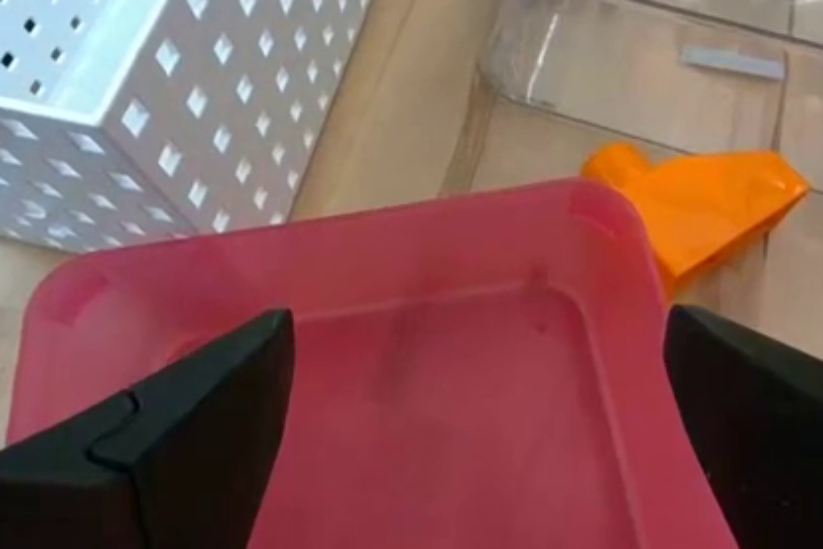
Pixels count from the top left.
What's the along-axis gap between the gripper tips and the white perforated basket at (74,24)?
0.232 metres.
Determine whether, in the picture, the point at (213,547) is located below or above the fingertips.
Below.
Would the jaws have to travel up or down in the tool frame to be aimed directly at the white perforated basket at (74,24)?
Up.
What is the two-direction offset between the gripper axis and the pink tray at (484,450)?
Right 0.010 metres; down 0.097 metres.
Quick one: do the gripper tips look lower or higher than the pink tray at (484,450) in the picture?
Higher.
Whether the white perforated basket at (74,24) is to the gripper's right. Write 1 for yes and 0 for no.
0
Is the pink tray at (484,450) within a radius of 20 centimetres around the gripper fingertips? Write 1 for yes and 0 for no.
1
